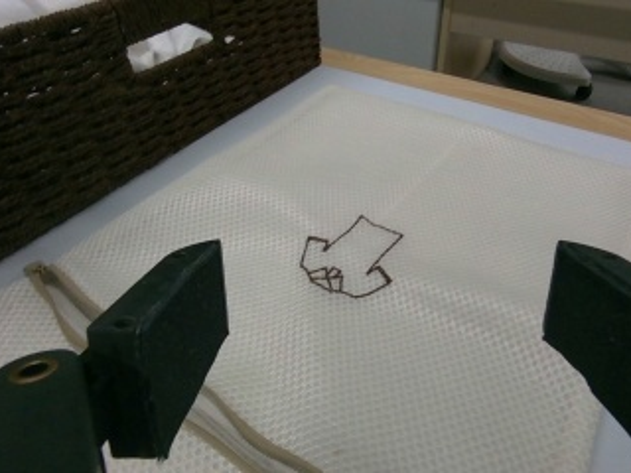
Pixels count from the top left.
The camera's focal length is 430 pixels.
Query: Which is nearest the camera out of point <580, 42> and point <628, 217>?
Result: Point <628, 217>
Query: the depth at point <210, 190>?
Result: 31.8 centimeters
Query: Measure how far point <12, 304> and point <103, 251> are from each other.
Result: 5.5 centimeters
Query: How much larger is the depth of point <533, 66> than that of point <103, 251>?
Result: 134.8 centimeters
Query: From this vantage point, how far off is point <12, 304>?
Result: 25.8 centimeters
Query: Tell me how far into the scene point <395, 318> sits, measured from the camera.
Result: 22.5 centimeters
